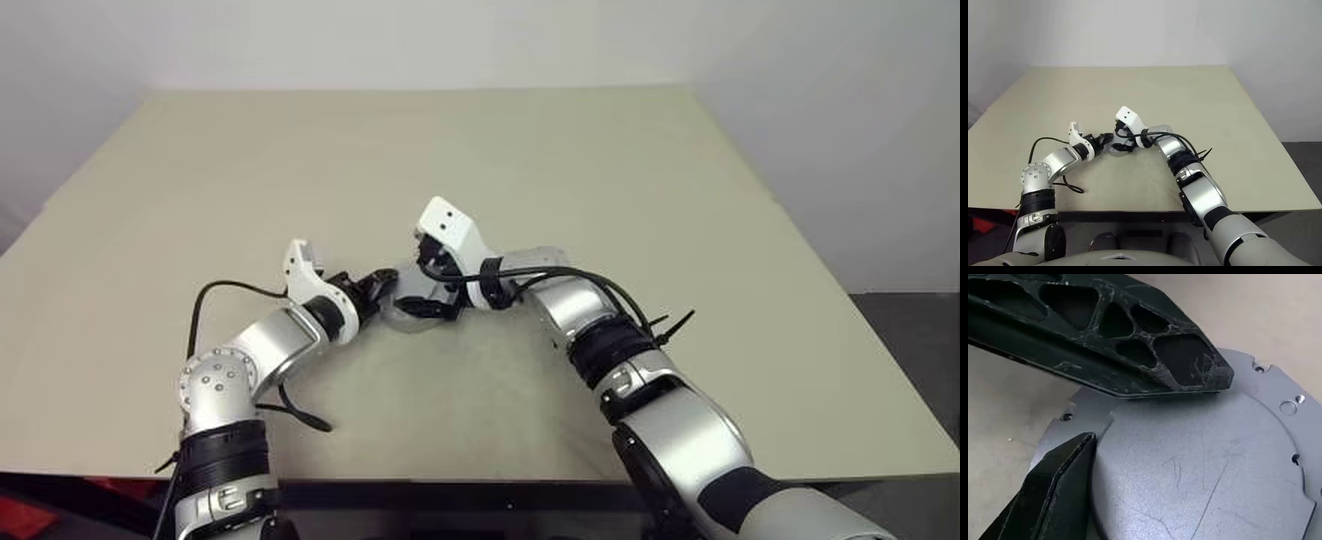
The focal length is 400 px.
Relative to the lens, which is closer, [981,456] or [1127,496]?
[1127,496]

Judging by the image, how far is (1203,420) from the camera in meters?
0.102

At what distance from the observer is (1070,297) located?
0.296 ft

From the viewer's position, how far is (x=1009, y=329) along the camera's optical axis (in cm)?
8.9

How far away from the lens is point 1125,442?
100 millimetres

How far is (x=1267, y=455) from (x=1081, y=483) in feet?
0.147

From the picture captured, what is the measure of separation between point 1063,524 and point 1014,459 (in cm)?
6.5

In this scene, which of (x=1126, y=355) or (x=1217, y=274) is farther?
(x=1217, y=274)

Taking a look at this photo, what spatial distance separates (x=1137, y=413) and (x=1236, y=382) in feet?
0.096

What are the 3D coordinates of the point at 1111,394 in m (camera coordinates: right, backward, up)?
(-0.008, -0.103, 0.003)

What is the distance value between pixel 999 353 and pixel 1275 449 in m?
0.070

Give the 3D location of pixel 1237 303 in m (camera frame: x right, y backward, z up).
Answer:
(0.039, -0.163, 0.043)

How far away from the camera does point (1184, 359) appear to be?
10.1 cm

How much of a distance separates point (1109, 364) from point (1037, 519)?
0.040m

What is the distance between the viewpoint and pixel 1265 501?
0.298 feet

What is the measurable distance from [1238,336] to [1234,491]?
7.9 cm

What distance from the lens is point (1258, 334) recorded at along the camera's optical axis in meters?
0.154

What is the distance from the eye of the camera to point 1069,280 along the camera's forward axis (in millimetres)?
87

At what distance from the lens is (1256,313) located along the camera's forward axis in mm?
160

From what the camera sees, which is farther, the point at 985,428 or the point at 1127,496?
the point at 985,428

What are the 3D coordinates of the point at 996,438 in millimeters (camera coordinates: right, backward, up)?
(-50, -140, -10)
